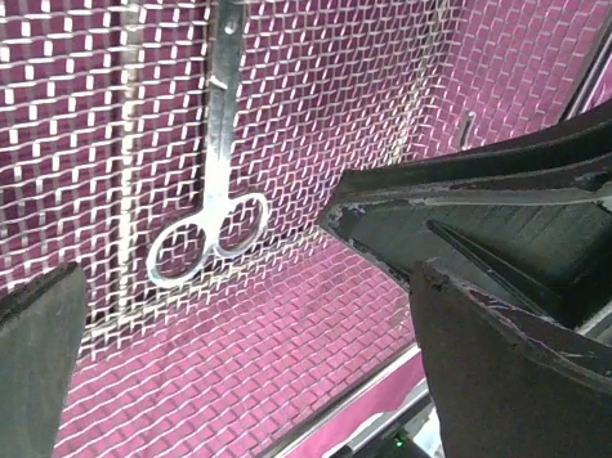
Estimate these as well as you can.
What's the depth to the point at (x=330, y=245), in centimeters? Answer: Roughly 28.0 centimeters.
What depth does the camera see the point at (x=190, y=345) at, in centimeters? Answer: Roughly 22.0 centimeters.
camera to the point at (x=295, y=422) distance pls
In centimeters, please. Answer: Roughly 20.6 centimeters.
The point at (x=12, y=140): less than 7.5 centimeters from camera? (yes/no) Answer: No.
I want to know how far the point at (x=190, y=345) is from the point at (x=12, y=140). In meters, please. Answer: Roughly 0.118 meters.
